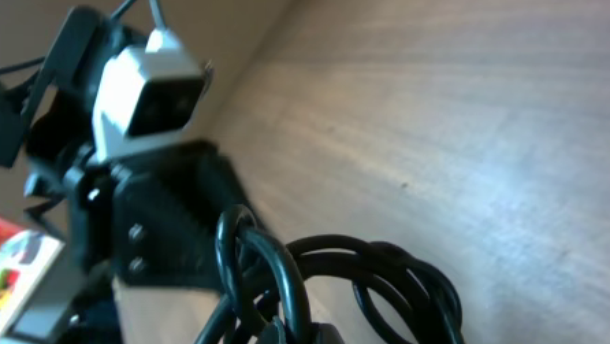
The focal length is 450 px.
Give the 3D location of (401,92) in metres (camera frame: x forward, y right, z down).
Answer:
(0.498, 0.108, -0.088)

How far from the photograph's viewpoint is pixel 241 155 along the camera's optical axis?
0.71 meters

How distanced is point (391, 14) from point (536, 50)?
248 millimetres

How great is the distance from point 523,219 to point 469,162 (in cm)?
7.6

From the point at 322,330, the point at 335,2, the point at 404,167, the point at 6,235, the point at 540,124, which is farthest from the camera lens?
the point at 6,235

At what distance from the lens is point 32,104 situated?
0.882 feet

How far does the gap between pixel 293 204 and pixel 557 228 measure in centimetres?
30.4

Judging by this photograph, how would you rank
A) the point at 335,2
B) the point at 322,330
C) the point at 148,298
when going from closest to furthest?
the point at 322,330 → the point at 148,298 → the point at 335,2

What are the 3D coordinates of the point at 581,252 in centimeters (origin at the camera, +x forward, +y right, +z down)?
(27.9, 17.6, 5.1)

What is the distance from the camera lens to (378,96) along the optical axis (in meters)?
0.53

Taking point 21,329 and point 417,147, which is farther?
point 21,329

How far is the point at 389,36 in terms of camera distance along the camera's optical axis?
575mm

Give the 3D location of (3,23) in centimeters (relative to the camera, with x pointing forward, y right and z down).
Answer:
(71.8, -49.0, -24.0)

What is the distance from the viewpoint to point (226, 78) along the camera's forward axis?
0.89 m

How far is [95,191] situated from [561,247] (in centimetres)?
28.9

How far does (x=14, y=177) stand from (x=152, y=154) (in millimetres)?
689

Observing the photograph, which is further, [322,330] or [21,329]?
[21,329]

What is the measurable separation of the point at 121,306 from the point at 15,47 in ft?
1.54

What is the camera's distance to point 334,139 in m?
0.55

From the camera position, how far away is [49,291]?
2.05m

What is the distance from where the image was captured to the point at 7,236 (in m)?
2.03

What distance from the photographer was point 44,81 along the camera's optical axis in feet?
0.89

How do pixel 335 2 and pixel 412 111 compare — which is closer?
pixel 412 111
